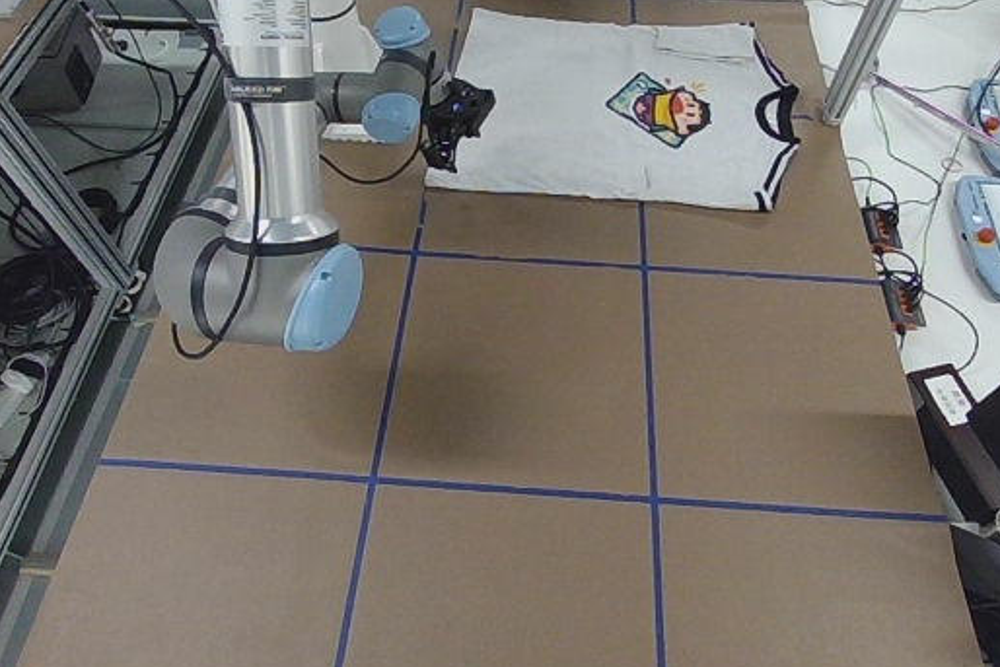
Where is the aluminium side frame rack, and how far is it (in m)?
(32, 189), 1.731 m
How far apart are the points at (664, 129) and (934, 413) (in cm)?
69.4
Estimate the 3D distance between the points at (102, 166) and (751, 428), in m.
2.21
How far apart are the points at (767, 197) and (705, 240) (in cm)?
14.5
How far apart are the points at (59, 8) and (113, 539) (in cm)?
141.3
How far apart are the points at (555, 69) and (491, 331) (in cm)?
65.9
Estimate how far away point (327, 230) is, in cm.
74.4
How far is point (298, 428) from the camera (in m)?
1.06
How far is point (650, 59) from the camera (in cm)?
155.1
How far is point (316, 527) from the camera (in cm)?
98.2
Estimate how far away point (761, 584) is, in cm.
94.1
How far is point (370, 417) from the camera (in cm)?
107.7
